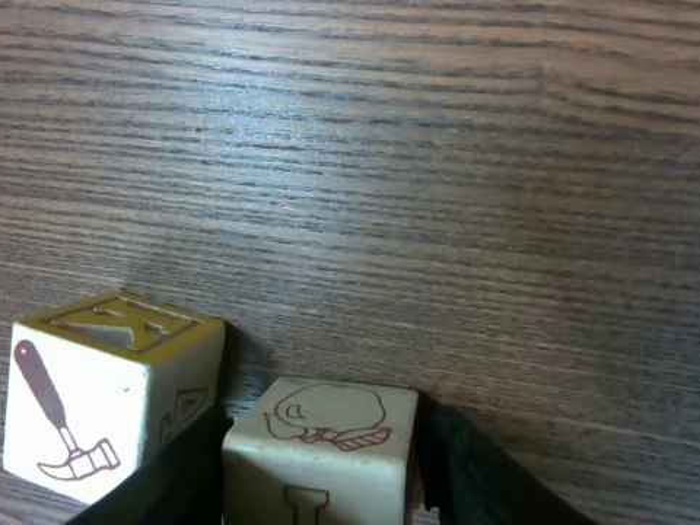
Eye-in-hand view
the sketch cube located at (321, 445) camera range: 7.5 cm.
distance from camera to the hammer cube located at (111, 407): 8.0 cm.
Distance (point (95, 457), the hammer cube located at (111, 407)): 1.1 cm.
